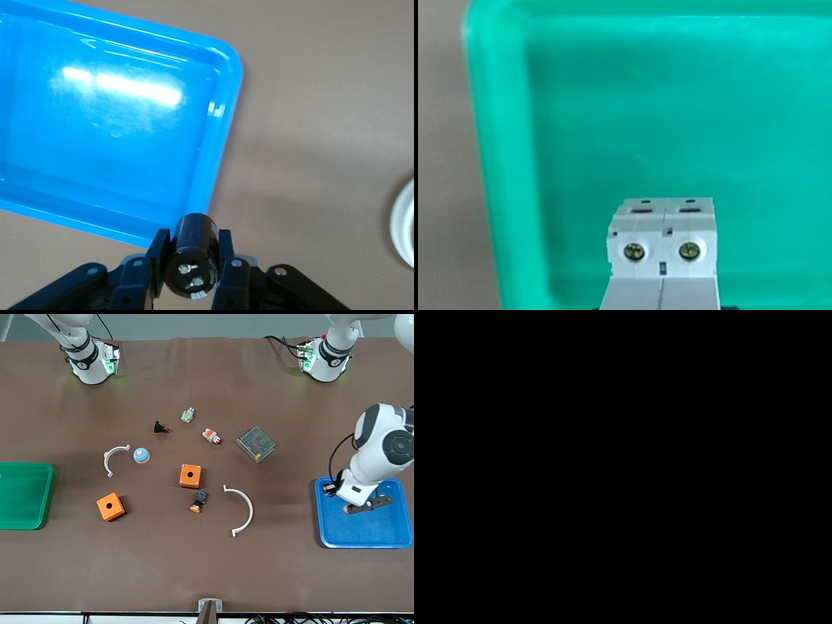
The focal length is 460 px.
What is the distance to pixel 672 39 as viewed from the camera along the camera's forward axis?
298mm

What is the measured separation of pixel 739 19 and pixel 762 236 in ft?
0.506

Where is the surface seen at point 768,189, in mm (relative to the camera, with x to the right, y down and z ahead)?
(101, 24, 316)

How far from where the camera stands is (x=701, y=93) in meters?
0.304

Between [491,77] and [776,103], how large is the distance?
0.183 m

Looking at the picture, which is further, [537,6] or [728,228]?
[728,228]

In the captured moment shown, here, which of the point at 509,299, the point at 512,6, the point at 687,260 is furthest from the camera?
the point at 509,299

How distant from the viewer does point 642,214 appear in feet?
0.550

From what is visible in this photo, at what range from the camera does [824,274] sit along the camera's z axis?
12.95 inches

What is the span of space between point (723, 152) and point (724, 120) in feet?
0.074

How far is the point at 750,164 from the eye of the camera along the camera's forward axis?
0.313m

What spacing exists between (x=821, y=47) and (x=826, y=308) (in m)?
0.194

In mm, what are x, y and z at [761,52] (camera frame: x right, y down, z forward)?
(89, -68, 292)

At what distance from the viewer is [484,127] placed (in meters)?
0.304

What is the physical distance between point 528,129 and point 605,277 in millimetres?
123

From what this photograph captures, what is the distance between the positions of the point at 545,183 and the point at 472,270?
0.093 meters

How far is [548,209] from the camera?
1.121 ft

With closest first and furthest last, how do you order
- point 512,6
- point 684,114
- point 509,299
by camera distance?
point 512,6 < point 684,114 < point 509,299

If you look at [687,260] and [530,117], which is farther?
[530,117]

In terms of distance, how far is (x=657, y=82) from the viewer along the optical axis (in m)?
0.307

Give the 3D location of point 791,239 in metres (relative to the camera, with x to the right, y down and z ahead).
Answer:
(0.122, 0.062, 0.324)

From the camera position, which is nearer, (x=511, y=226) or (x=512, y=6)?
(x=512, y=6)

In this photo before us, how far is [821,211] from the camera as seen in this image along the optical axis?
316 mm
